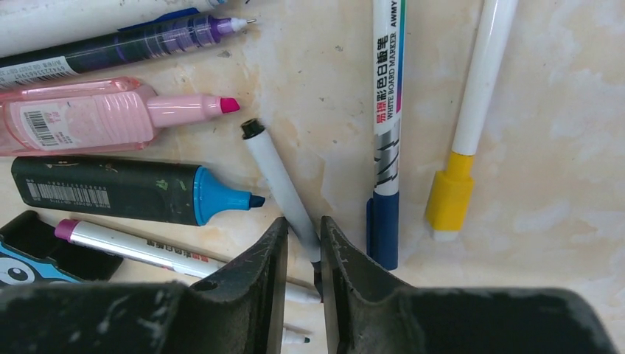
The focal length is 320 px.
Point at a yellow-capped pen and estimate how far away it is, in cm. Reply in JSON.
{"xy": [452, 187], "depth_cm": 13.0}
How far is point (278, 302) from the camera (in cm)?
10.4
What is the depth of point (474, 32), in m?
0.11
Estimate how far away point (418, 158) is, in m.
0.14
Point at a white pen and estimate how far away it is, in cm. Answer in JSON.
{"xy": [85, 234], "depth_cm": 14.3}
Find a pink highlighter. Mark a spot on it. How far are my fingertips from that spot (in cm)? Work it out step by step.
Where the fingertips would meet: pixel (304, 223), depth ≈ 14.9 cm
Pink highlighter: pixel (102, 116), depth ≈ 11.3 cm
Forward = object depth − fingertip depth = 11.3 − 14.9 = -3.6 cm
Right of the fingertips ≈ -7.1 cm
Down from the fingertips ≈ -4.3 cm
Distance = √(forward² + right² + down²) = √((-3.6)² + (-7.1)² + (-4.3)²) = 9.0 cm
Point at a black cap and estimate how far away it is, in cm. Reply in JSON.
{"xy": [253, 128], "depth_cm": 12.4}
